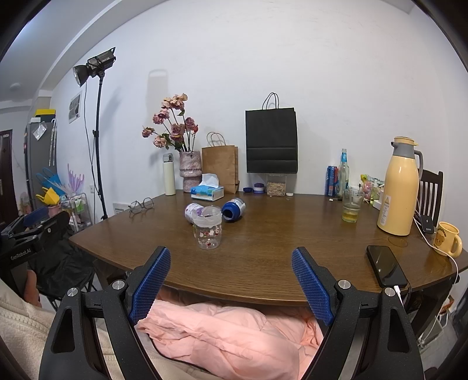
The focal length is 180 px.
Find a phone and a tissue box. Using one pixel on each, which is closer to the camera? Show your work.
Phone: pixel (379, 259), depth ≈ 27.9 cm
Tissue box: pixel (205, 193), depth ≈ 83.6 cm
Compare the depths: 27.9 < 83.6
Closer to the camera: phone
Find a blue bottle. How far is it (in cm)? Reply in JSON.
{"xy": [233, 209], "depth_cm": 56.5}
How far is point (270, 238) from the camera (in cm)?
46.7
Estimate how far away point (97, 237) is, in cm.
44.6
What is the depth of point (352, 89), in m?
0.717
